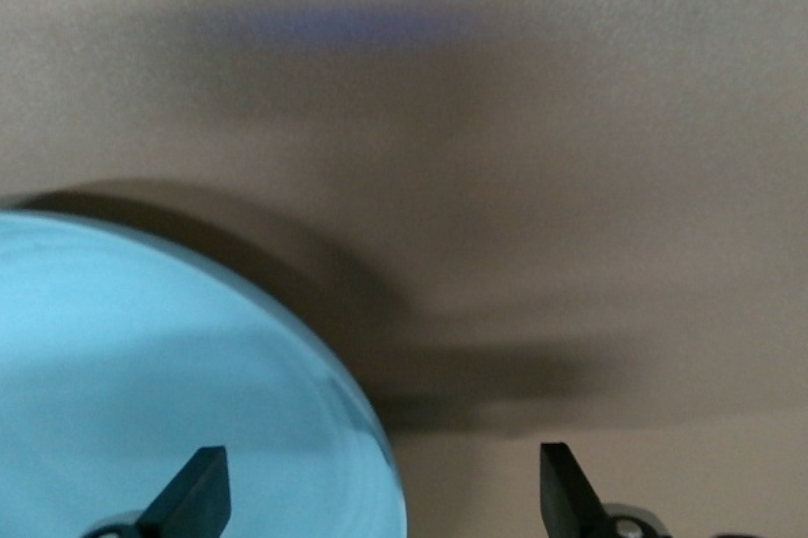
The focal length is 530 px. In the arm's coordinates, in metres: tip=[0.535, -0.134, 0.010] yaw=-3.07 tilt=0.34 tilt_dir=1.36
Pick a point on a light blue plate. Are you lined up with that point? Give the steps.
Light blue plate: at (131, 355)
Going straight down, the gripper lands at: (387, 446)
Offset right in the picture ≈ -0.085 m
Offset up in the picture ≈ 0.022 m
Picture right, in the arm's axes = (cos(yaw), sin(yaw)) = (cos(-3.07), sin(-3.07)) = (-0.997, -0.072)
Picture up, in the arm's axes = (-sin(yaw), cos(yaw)) = (0.072, -0.997)
Move = offset right * picture right + offset up * picture up = -0.085 * (-0.997, -0.072) + 0.022 * (0.072, -0.997) = (0.086, -0.016) m
Target = tip + move = (0.535, -0.134) + (0.086, -0.016) = (0.621, -0.150) m
Length of the move = sqrt(0.086^2 + (-0.016)^2) = 0.087 m
Lined up (within 0.02 m)? 0.087 >= 0.02, so no
